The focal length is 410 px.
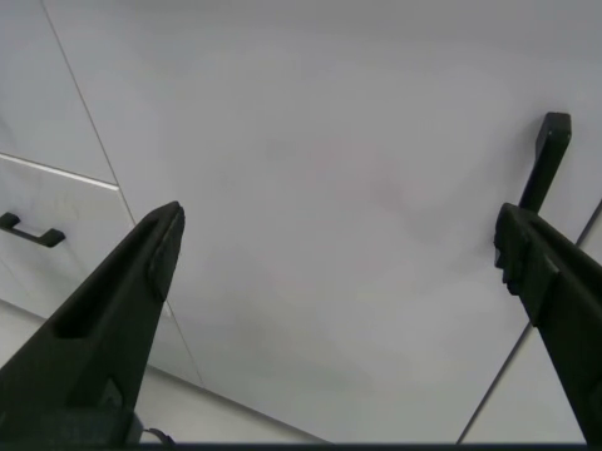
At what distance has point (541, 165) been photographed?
0.207m

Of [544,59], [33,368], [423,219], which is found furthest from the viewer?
[423,219]

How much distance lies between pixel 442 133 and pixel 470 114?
0.020 m

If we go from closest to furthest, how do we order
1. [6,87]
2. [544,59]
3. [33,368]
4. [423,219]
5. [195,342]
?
[33,368]
[544,59]
[423,219]
[6,87]
[195,342]

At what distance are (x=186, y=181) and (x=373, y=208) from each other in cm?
17.0

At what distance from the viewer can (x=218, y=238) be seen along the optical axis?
0.393 metres

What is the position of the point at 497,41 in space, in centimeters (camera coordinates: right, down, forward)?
(9.8, -9.2, 19.8)

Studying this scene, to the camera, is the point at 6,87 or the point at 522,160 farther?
the point at 6,87

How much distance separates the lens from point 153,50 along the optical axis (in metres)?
0.293

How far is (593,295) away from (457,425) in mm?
400

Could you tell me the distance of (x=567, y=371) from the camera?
0.287 ft

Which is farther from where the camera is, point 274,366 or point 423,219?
point 274,366

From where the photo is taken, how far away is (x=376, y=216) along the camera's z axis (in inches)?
11.64

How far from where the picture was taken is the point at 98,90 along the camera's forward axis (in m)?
0.344

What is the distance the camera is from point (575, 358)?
0.276ft

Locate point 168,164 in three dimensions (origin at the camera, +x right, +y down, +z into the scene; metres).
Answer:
(-0.116, -0.053, 0.361)

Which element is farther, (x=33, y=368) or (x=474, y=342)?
(x=474, y=342)

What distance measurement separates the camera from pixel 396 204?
0.928 feet

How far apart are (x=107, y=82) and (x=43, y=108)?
0.346 ft

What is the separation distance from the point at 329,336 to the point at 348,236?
142 millimetres

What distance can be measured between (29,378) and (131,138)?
329 millimetres

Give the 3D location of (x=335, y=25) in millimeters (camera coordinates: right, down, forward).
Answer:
(19, -112, 227)

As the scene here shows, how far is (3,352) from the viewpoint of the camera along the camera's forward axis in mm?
798
